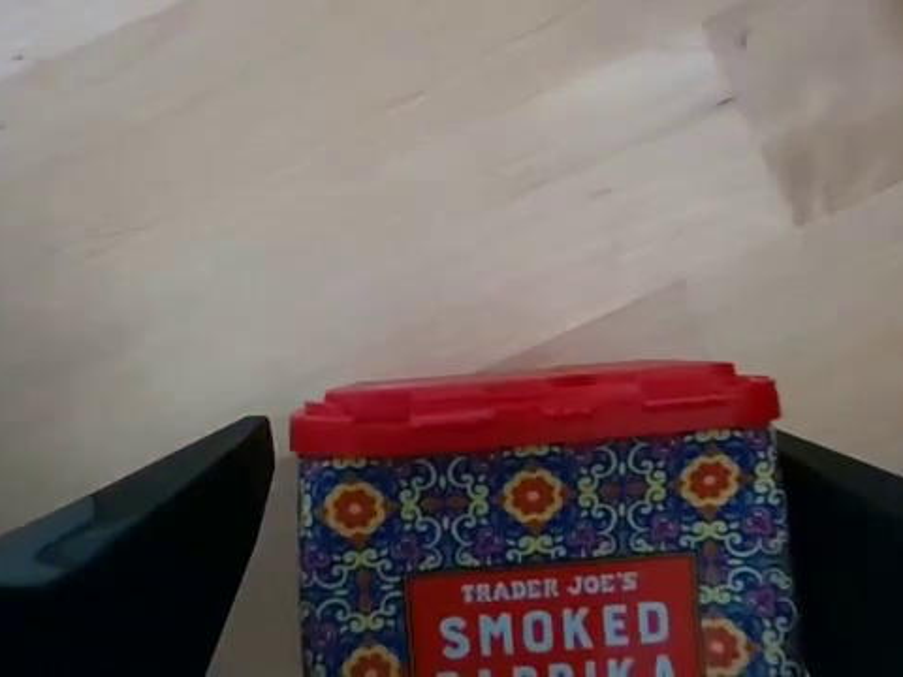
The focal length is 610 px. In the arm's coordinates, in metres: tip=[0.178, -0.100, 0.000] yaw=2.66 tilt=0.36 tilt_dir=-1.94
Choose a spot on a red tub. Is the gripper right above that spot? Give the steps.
Red tub: at (535, 548)
Going straight down, the gripper lands at: (500, 445)
Error right in the image ≈ 0.003 m
Error up in the image ≈ -0.008 m
Image right, in the arm's axes = (cos(yaw), sin(yaw)) = (cos(2.66), sin(2.66)) = (-0.886, 0.463)
Image up, in the arm's axes = (-sin(yaw), cos(yaw)) = (-0.463, -0.886)
Move = error right × image right + error up × image up = 0.003 × (-0.886, 0.463) + (-0.008) × (-0.463, -0.886) = (0.001, 0.008) m
Target = tip + move = (0.178, -0.100) + (0.001, 0.008) = (0.179, -0.092) m
Length of the move = √(0.001² + 0.008²) = 0.008 m
Lined up (within 0.02 m)? 0.008 < 0.02, so yes
